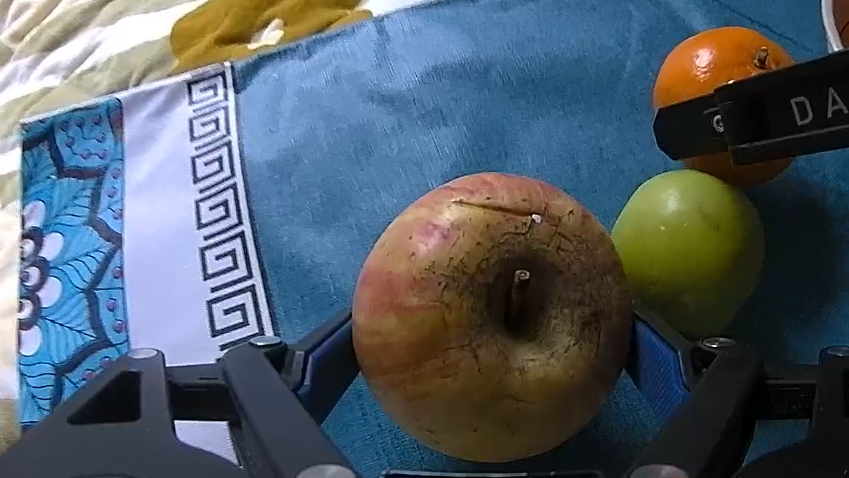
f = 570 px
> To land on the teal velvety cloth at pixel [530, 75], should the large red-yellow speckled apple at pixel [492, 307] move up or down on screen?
Up
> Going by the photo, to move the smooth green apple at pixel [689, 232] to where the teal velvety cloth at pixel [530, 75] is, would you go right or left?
Left
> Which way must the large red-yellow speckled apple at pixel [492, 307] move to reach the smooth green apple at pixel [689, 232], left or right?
Right
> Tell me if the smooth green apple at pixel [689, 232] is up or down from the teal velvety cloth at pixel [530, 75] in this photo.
Down
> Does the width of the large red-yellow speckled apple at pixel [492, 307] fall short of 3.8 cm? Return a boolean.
False
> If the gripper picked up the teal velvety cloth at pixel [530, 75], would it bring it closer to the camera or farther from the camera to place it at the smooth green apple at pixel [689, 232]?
Closer
